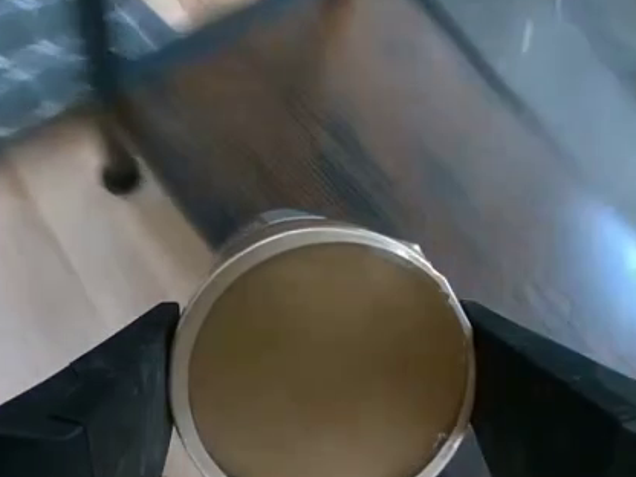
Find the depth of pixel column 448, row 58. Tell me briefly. Maybe 446 millimetres.
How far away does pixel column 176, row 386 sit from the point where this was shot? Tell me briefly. About 87 millimetres from the camera.
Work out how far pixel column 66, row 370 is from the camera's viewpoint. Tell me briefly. 69 millimetres or so.
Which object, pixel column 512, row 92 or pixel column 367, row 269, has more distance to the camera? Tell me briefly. Pixel column 512, row 92.
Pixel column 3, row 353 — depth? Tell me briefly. Estimated at 290 millimetres.
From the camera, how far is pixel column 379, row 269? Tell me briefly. 91 millimetres or so.
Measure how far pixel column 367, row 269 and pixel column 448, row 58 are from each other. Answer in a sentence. I'd say 404 millimetres.
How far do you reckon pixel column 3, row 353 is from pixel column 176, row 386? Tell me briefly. 269 millimetres
